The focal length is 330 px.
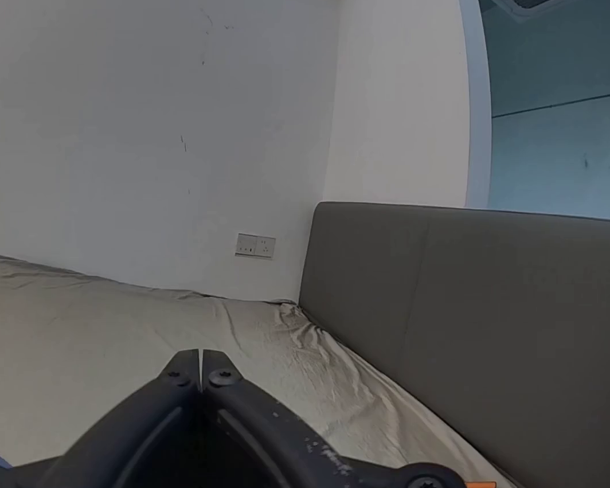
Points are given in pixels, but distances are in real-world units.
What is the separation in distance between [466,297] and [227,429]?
74.9 centimetres

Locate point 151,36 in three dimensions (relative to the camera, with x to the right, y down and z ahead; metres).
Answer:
(-0.636, -0.937, 1.140)

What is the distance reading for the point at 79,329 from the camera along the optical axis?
0.737 m

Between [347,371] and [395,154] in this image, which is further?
[395,154]

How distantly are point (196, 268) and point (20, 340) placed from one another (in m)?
0.858

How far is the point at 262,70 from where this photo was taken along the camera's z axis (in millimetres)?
1375

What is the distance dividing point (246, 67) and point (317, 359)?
4.118ft

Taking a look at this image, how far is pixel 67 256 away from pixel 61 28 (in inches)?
42.65

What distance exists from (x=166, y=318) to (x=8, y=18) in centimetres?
160.8

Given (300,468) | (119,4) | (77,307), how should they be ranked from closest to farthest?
1. (300,468)
2. (77,307)
3. (119,4)

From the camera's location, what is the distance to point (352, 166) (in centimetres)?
135.8

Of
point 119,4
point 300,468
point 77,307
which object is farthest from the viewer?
point 119,4

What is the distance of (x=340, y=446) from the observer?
584 millimetres

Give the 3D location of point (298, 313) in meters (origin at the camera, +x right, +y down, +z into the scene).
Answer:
(-0.019, 0.311, 1.451)

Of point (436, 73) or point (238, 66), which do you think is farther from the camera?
point (238, 66)

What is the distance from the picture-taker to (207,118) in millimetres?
1302

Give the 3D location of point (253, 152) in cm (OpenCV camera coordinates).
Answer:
(-22.1, -40.8, 140.8)

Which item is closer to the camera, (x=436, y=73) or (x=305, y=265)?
(x=436, y=73)

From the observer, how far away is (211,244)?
138.8cm

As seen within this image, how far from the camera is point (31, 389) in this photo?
0.430m

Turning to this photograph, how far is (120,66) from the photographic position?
1105 mm

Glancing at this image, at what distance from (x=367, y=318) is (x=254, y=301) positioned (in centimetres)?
62.1

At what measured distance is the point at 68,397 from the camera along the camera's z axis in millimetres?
465
